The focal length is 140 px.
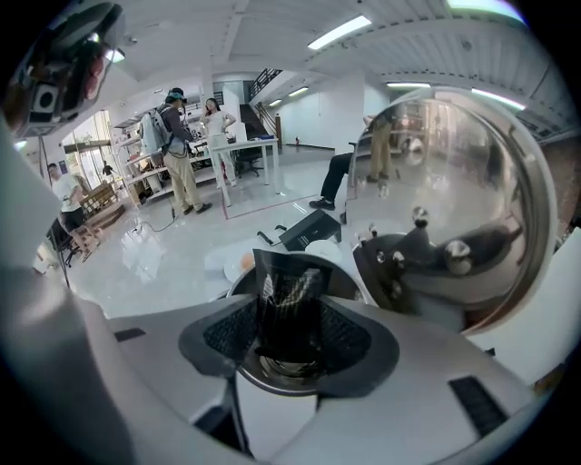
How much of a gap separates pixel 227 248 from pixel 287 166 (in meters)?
2.968

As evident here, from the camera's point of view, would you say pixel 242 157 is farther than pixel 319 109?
No

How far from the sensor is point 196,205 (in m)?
1.688

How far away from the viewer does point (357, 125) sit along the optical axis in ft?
10.416

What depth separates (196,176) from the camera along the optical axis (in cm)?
272.3

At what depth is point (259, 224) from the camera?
1435mm

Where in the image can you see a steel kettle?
(291, 375)

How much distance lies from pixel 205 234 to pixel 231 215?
0.404m

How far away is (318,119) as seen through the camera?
421.5cm

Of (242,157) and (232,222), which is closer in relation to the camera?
(232,222)

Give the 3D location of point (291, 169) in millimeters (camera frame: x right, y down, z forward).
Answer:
(73, -1491, 3206)

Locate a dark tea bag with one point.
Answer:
(290, 299)

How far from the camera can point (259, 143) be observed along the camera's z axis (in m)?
1.529

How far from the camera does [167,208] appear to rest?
6.510ft

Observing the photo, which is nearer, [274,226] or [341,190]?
[274,226]

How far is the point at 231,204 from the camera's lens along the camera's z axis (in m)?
1.858

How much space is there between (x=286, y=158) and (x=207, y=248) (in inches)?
148.61

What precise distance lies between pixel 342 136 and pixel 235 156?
3404mm

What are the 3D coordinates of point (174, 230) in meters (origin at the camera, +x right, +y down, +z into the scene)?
(-1.465, 0.006, 1.457)
